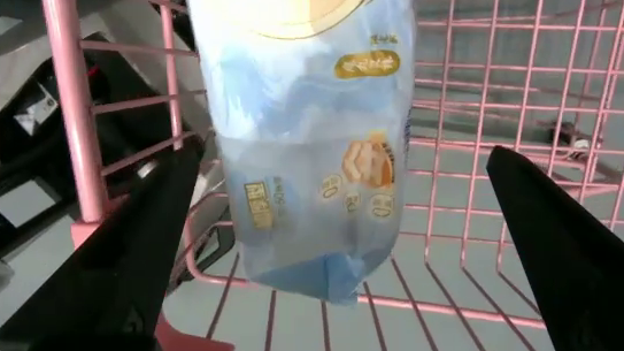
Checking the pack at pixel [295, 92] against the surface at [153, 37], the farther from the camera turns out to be the surface at [153, 37].
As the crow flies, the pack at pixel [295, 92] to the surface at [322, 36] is 0.8 inches.
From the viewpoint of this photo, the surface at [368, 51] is 5.0 inches away.
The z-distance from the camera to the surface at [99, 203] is 5.0 inches.
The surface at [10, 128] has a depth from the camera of 28.6 inches.
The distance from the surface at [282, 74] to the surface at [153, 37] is 23.5 inches.
